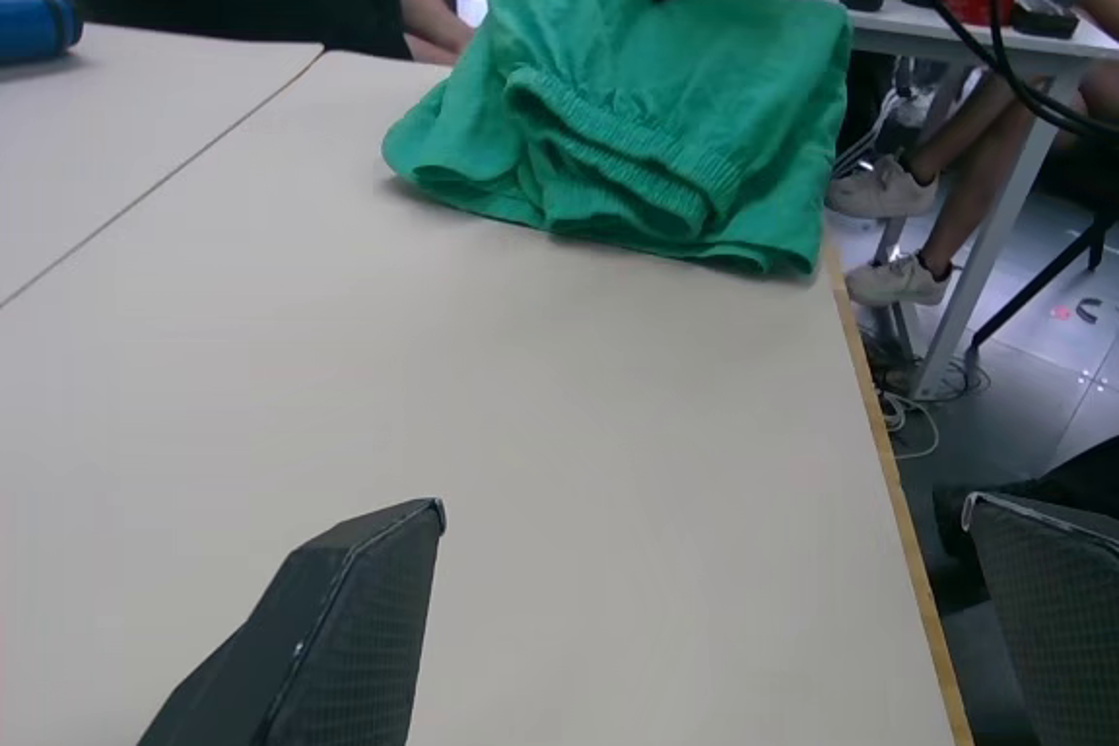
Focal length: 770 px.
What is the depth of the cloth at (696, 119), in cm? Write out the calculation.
Real span ≈ 22.3 cm
Opposite edges: (448, 75), (833, 144)
Span in pixels = √((833 − 448)² + (144 − 75)²) = 391 px
Distance = focal length × real span ÷ span in pixels = 770 × 22.3 ÷ 391 = 43.9 cm
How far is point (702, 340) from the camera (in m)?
0.357
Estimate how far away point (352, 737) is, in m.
0.070
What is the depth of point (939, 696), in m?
0.221
